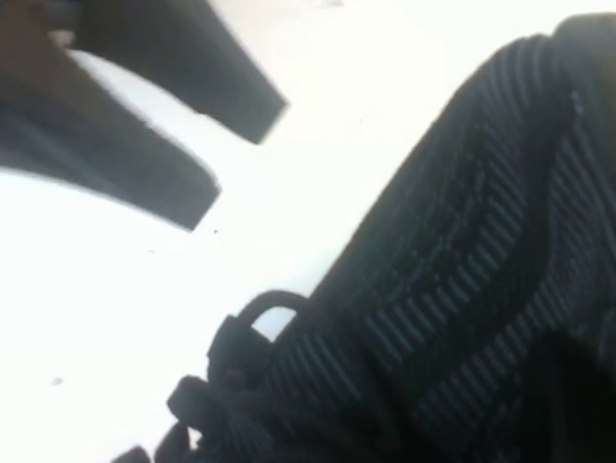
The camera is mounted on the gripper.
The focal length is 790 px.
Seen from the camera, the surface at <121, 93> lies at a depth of 73.1cm.
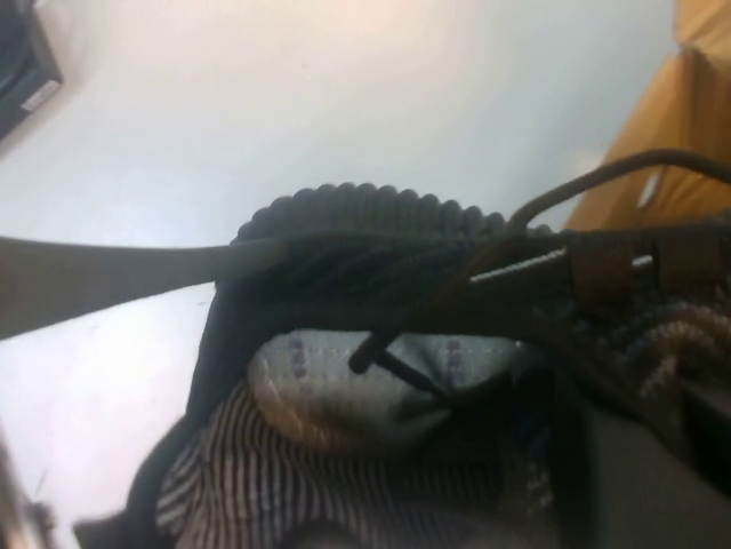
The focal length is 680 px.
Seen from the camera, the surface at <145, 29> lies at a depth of 63.6cm.
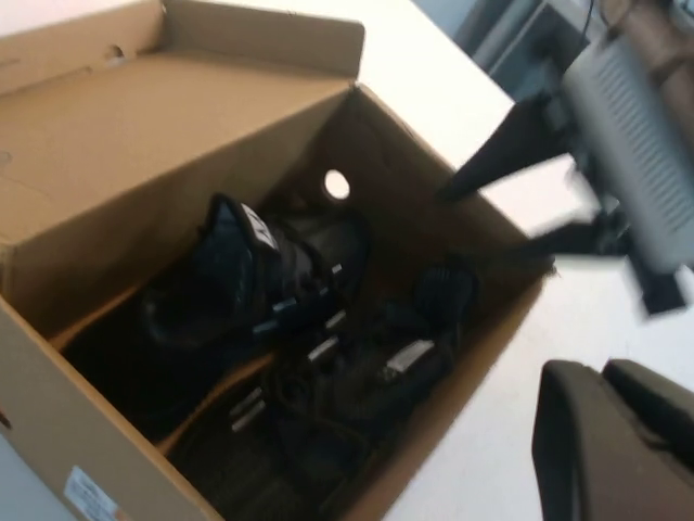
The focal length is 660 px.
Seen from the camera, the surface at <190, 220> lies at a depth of 44.8cm.
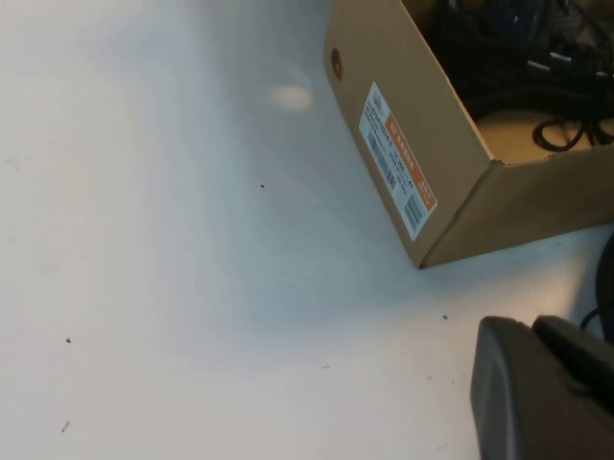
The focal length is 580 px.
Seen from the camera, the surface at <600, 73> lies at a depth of 48.4cm.
